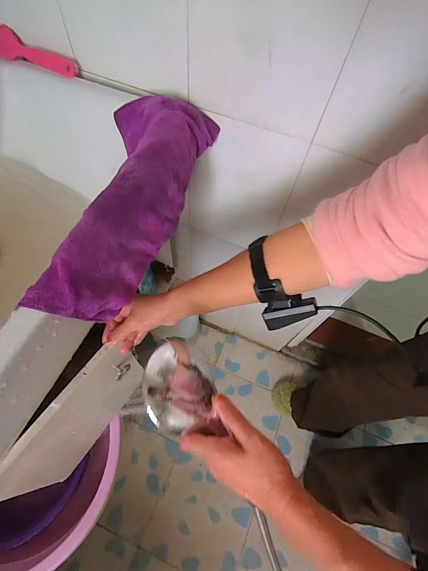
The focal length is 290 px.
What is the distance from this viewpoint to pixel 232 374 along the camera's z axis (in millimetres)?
1145

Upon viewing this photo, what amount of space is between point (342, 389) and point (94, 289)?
2.333 feet

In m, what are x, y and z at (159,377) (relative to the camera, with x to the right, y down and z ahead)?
(-0.065, 0.110, 0.342)

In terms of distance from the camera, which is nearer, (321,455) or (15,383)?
(15,383)

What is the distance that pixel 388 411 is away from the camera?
2.309ft

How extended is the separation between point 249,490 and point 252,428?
0.055 metres

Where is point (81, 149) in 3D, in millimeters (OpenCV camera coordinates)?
(-254, -261, 553)

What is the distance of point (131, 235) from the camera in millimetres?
350

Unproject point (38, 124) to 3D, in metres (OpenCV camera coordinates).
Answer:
(-0.316, -0.289, 0.516)

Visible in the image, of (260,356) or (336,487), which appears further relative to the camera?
(260,356)

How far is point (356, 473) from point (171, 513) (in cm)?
60.6

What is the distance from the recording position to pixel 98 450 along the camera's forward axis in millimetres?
716

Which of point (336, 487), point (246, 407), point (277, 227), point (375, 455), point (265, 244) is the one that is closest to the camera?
point (265, 244)

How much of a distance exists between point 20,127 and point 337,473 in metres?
1.099

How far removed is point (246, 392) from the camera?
3.670 ft

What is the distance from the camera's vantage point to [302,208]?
529 mm

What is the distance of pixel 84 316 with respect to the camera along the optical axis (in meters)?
0.319

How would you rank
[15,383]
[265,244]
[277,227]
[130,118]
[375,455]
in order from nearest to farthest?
1. [15,383]
2. [265,244]
3. [130,118]
4. [277,227]
5. [375,455]

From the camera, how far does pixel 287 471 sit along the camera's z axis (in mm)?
278

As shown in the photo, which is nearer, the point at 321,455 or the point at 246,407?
the point at 321,455

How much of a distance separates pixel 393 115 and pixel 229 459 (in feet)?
1.462

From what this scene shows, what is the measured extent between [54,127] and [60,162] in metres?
0.067

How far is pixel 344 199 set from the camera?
0.910ft
